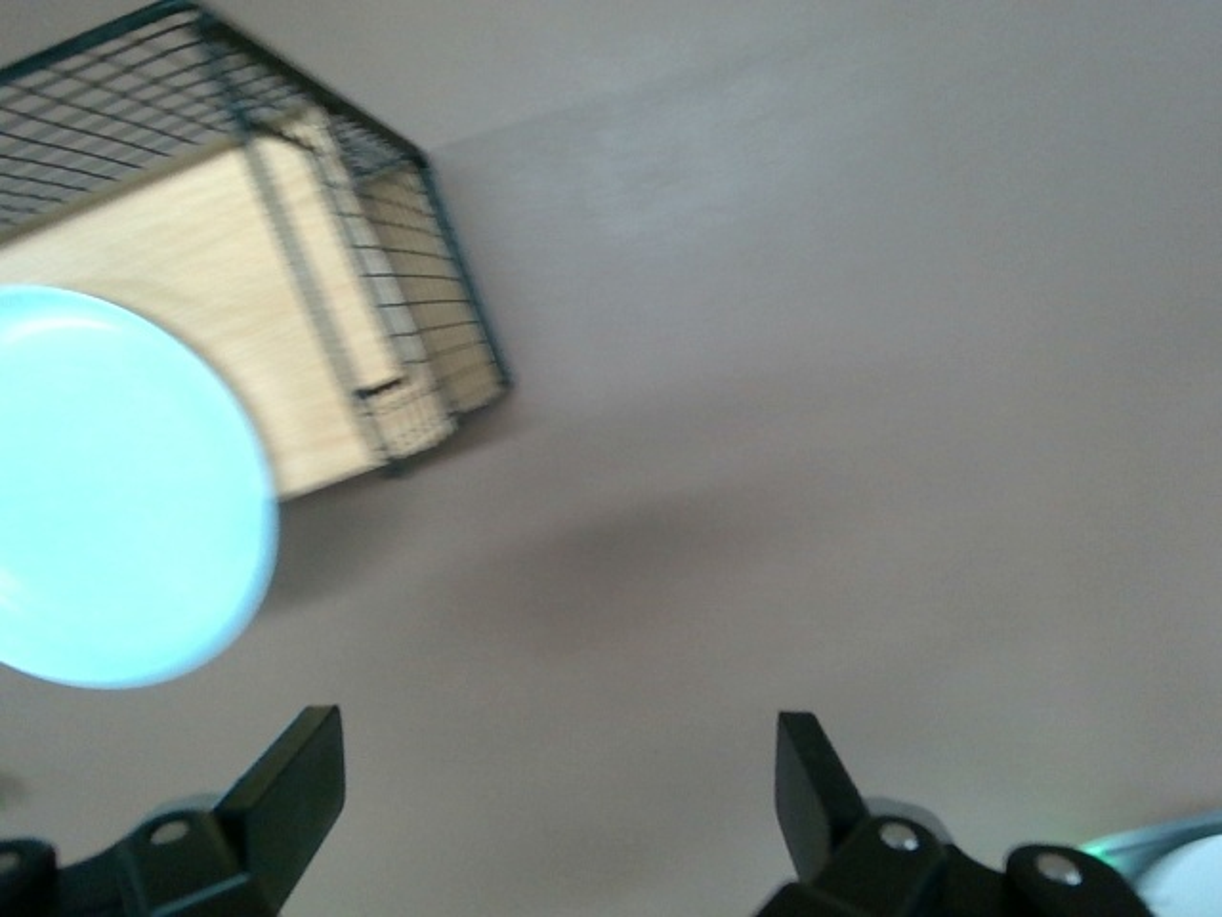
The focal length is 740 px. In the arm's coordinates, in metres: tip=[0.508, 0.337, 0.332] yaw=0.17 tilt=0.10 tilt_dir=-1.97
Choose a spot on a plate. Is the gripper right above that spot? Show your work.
Plate: pixel (105, 497)
Going straight down, the gripper lands at: (621, 449)
Error right in the picture ≈ -0.237 m
Error up in the picture ≈ 0.008 m (measured parallel to the ground, though from here the point appears below the landing spot)
Picture right, in the arm's axes = (cos(yaw), sin(yaw)) = (cos(0.17), sin(0.17)) = (0.986, 0.169)
Picture up, in the arm's axes = (-sin(yaw), cos(yaw)) = (-0.169, 0.986)
Move = error right × picture right + error up × picture up = -0.237 × (0.986, 0.169) + 0.008 × (-0.169, 0.986) = (-0.235, -0.032) m
New position = tip + move = (0.508, 0.337) + (-0.235, -0.032) = (0.273, 0.305) m
Distance to move = √((-0.235)² + (-0.032)²) = 0.237 m
Lined up (within 0.02 m)? 0.237 ≥ 0.02, so no
